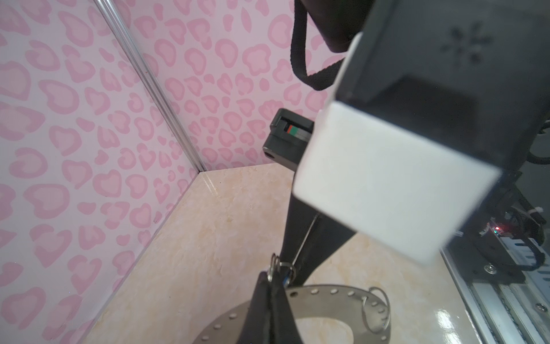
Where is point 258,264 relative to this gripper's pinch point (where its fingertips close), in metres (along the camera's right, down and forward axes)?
(-0.019, 0.140, 0.330)

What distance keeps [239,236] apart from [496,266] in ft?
1.555

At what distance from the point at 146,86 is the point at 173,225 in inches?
17.44

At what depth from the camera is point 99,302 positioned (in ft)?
1.559

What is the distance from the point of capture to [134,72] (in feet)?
2.037

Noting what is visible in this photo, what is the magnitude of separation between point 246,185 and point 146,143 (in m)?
0.353

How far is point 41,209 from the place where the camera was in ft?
1.323

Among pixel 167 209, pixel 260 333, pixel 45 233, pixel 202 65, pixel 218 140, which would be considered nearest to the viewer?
pixel 260 333

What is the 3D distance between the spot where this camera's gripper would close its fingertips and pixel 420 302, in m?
0.343

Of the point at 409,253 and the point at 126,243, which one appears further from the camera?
the point at 126,243

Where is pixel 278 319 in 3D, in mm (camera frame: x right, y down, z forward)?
(4, 46, 64)

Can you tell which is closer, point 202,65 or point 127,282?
point 127,282

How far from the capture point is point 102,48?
54.0 centimetres

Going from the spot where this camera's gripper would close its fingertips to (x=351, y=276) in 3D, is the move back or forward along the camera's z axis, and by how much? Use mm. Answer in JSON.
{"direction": "forward", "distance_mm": 258}

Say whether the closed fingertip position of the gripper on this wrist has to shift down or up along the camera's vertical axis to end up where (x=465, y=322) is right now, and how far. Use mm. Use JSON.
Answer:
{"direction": "down", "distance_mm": 145}

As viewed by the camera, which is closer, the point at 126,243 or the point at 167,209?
the point at 126,243

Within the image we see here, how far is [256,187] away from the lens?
24.63 inches

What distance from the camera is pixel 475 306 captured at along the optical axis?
0.276m

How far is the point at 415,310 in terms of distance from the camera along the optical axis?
29.3 cm

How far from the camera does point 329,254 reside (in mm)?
108

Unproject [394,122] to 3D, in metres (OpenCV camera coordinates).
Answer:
(0.022, -0.008, 0.033)

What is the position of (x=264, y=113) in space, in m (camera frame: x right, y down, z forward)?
(-0.012, -0.189, 0.667)

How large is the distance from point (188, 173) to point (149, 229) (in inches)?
10.08

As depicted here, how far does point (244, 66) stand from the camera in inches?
23.24

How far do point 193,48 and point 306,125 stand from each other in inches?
24.61

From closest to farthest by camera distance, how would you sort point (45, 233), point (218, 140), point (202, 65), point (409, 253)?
point (409, 253)
point (45, 233)
point (202, 65)
point (218, 140)

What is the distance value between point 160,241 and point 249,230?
0.285 m
